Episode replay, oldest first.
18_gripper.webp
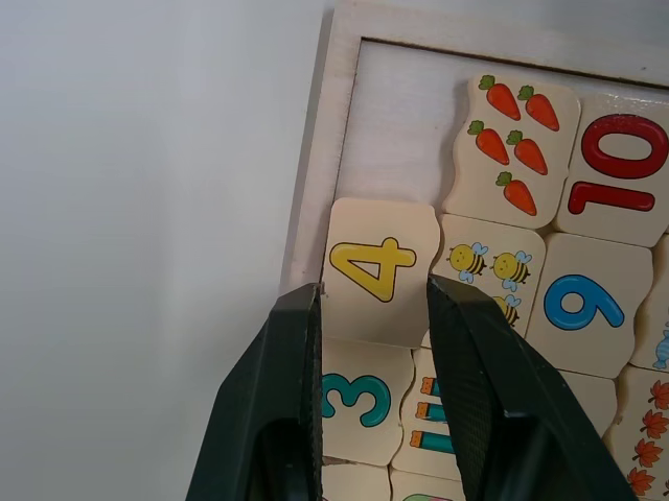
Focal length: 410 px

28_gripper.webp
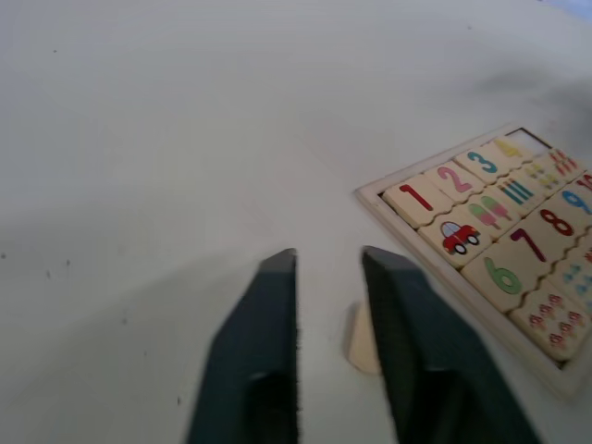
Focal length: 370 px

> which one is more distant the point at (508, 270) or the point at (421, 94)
point at (421, 94)
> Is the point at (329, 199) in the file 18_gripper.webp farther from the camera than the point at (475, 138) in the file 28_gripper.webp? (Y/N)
N
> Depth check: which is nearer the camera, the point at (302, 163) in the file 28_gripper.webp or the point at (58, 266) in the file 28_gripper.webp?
point at (58, 266) in the file 28_gripper.webp
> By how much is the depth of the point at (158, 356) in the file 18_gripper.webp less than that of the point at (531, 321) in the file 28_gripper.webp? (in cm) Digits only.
4.2
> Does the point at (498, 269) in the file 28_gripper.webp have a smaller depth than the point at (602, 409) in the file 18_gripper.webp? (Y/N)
N
